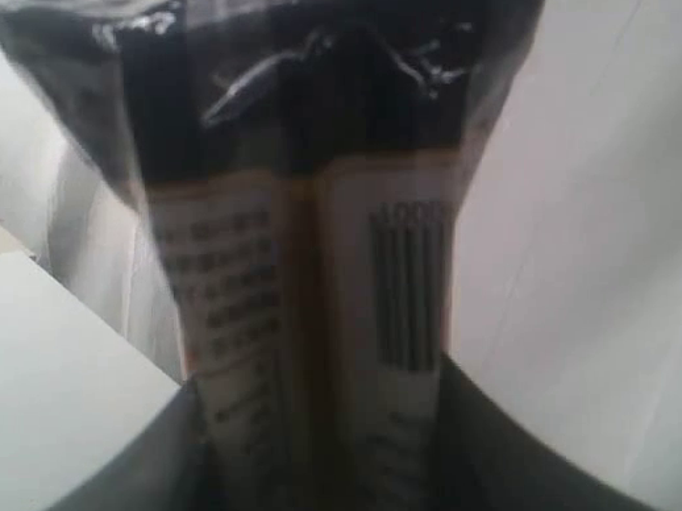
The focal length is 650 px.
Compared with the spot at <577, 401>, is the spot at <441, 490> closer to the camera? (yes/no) Yes.
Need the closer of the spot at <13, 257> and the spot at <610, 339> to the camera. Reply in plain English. Looking at the spot at <13, 257> and the spot at <610, 339>, the camera sits closer to the spot at <610, 339>.
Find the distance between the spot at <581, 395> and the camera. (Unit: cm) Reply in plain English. The spot at <581, 395> sits 62.6cm from the camera.
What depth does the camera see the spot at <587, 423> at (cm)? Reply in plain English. The spot at <587, 423> is at a depth of 62.7cm.
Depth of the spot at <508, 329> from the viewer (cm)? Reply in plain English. The depth of the spot at <508, 329> is 65.8cm.
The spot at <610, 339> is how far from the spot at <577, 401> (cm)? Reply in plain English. The distance separating the spot at <577, 401> and the spot at <610, 339> is roughly 7.4cm.
